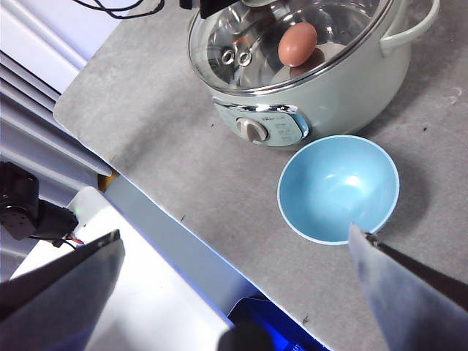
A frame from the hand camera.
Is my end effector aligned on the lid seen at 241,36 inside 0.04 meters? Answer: No.
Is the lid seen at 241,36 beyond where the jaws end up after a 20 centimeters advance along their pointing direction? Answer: Yes.
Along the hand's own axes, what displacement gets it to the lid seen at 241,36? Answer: Right by 0.003 meters, up by 0.085 meters, forward by 0.364 meters.
